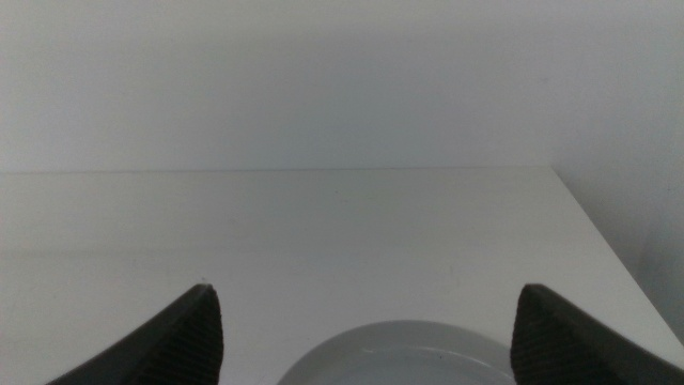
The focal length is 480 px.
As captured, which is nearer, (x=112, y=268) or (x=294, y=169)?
(x=112, y=268)

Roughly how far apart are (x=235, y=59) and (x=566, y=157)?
1.461 ft

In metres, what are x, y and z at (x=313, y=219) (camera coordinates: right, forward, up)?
(-0.024, 0.539, -0.028)

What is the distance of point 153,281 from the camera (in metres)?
0.440

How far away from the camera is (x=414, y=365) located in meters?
0.336

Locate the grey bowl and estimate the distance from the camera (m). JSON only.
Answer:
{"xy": [397, 358], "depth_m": 0.343}

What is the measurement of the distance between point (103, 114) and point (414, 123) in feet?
1.353

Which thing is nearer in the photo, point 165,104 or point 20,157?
point 165,104

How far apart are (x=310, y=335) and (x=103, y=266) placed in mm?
226

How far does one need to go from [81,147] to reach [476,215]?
53.0cm

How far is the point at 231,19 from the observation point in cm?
58.2

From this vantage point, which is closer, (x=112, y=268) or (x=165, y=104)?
(x=112, y=268)

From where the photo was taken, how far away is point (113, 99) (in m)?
0.636

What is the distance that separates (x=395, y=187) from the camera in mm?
603

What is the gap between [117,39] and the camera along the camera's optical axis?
60.0cm

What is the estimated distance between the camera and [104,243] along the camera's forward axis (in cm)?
50.6

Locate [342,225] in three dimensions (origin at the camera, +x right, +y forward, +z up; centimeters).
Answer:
(0.8, 52.3, -3.3)

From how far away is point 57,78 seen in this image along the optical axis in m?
0.626
